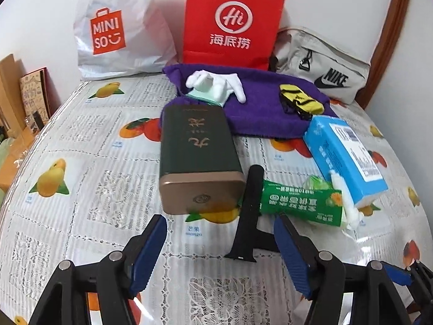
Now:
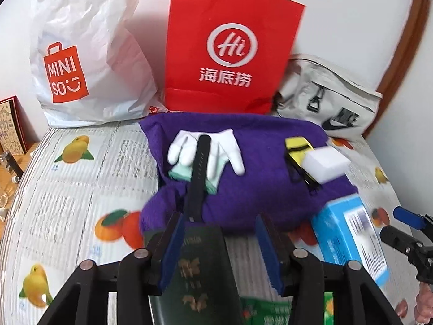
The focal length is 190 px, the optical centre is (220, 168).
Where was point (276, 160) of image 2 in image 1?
[272, 99]
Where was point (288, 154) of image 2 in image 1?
[281, 93]
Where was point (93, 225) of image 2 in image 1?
[118, 129]
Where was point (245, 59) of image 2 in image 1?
[244, 27]
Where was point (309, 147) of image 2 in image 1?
[300, 92]
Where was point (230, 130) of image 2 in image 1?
[235, 74]
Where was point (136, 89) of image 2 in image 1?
[161, 48]
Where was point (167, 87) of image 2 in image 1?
[185, 50]
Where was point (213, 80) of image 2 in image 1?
[220, 43]
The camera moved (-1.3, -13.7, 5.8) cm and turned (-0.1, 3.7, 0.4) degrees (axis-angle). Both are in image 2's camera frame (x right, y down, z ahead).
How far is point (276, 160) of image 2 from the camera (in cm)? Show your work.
Same point in image 1: (272, 99)
Lens distortion: too large to triangulate
Estimated depth ≈ 33.5 cm
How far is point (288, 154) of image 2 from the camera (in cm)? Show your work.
Same point in image 1: (281, 93)
Lens distortion: too large to triangulate
Estimated depth ≈ 32.6 cm
